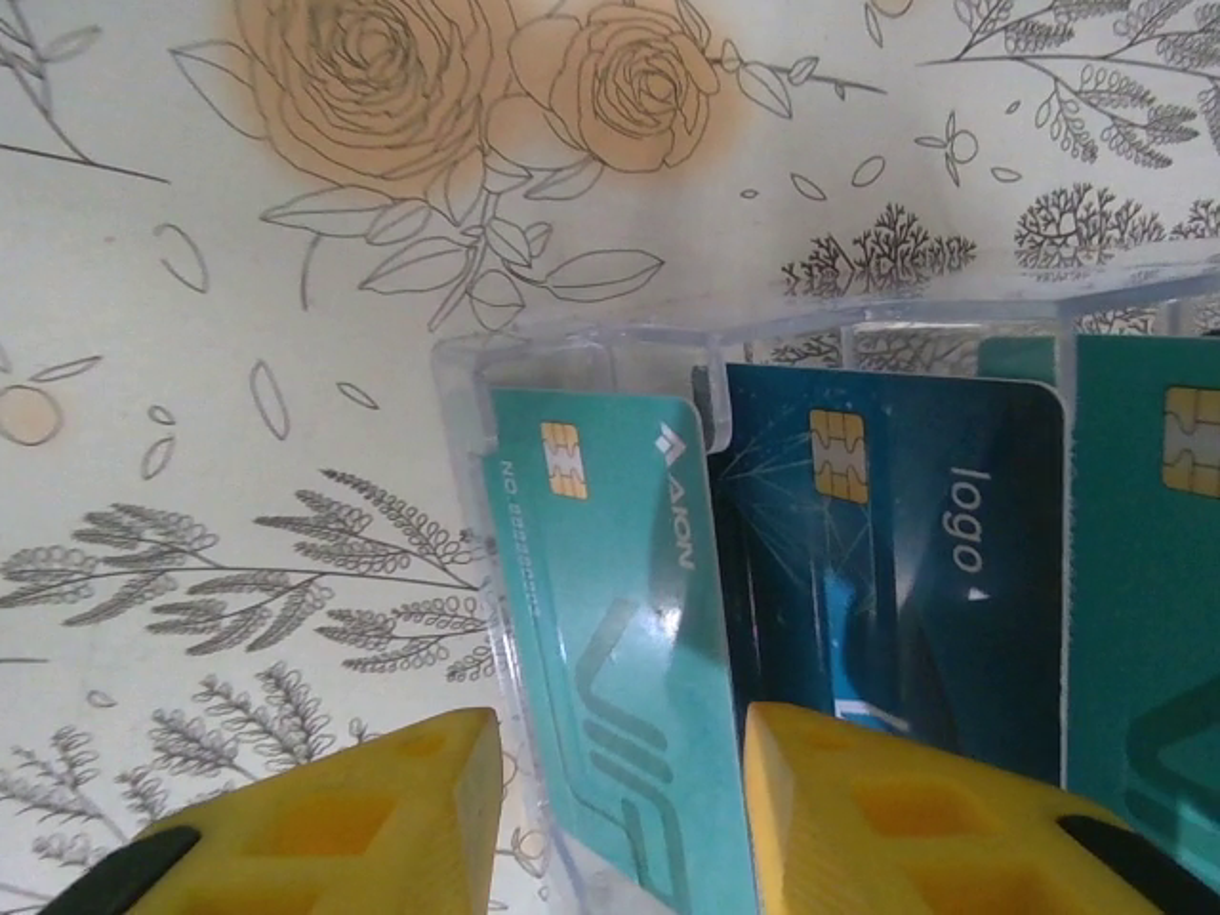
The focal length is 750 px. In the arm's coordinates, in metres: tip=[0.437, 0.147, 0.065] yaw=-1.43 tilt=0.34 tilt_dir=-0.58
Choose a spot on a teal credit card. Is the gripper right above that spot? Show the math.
Teal credit card: at (595, 477)
Where the gripper would land: (593, 670)
Gap right in the image ≈ -0.001 m
Gap up in the image ≈ 0.031 m
Image right, in the arm's axes = (cos(yaw), sin(yaw)) = (cos(-1.43), sin(-1.43)) = (0.140, -0.990)
Image up, in the arm's axes = (-sin(yaw), cos(yaw)) = (0.990, 0.140)
Move = gap right × image right + gap up × image up = -0.001 × (0.140, -0.990) + 0.031 × (0.990, 0.140) = (0.031, 0.005) m
Goal = tip + move = (0.437, 0.147) + (0.031, 0.005) = (0.468, 0.152) m
Length of the move = √(0.031² + 0.005²) = 0.031 m
Lined up (within 0.02 m)? 0.031 ≥ 0.02, so no
